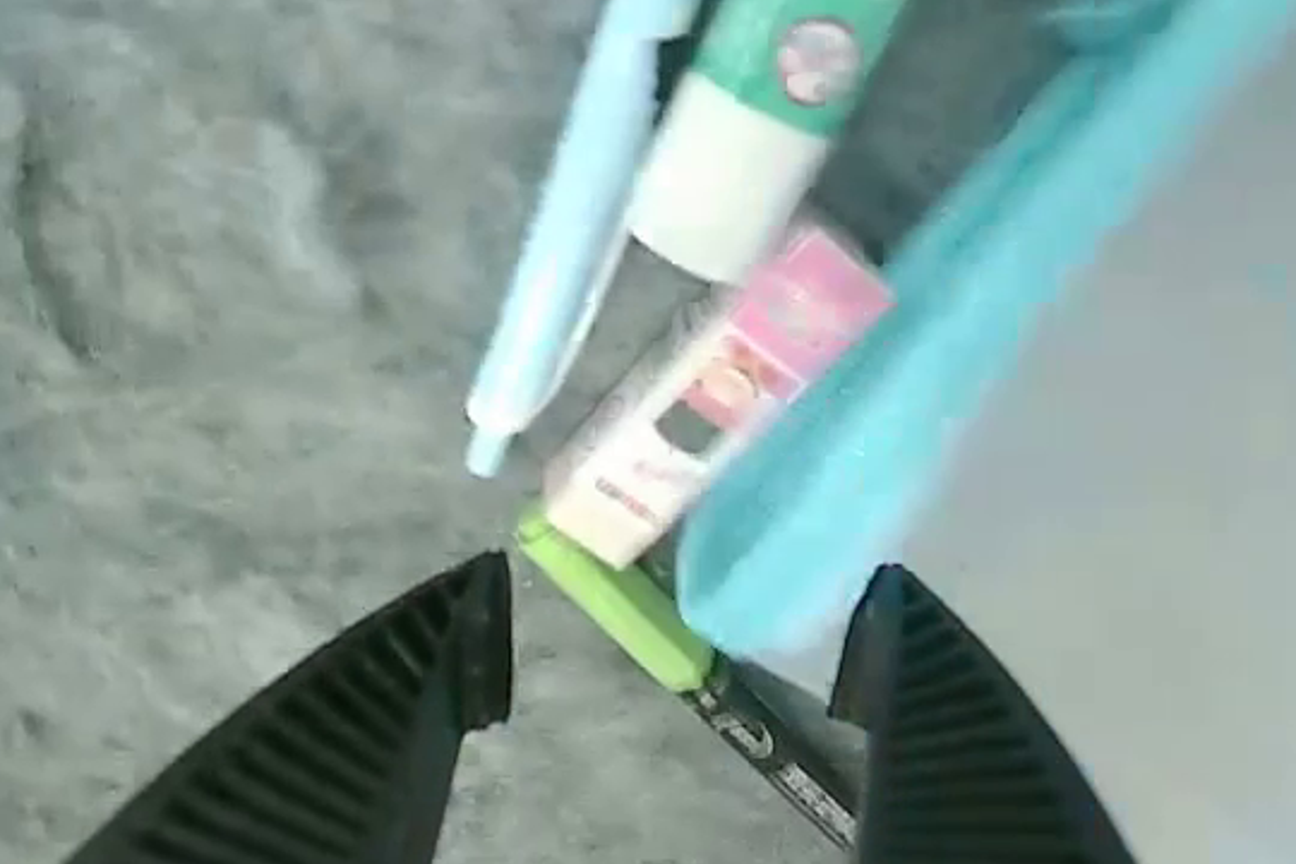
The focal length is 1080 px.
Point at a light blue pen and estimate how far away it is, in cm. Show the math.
Location: (594, 157)
Endpoints: (560, 137), (641, 166)
Apparent span = sqrt((641 - 560)^2 + (166 - 137)^2) = 86 px
Physical span ≈ 1.2 cm
Distance from the camera = focal length * physical span / apparent span = 1080 * 1.2 / 86 = 15.1 cm
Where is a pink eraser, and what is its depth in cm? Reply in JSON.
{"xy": [714, 394], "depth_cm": 15.1}
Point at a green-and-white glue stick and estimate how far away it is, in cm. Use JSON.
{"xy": [798, 37], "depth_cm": 12.7}
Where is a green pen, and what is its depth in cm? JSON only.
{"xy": [618, 598], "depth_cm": 17.2}
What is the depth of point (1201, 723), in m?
0.195
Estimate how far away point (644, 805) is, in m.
0.207
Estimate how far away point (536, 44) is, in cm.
14.3
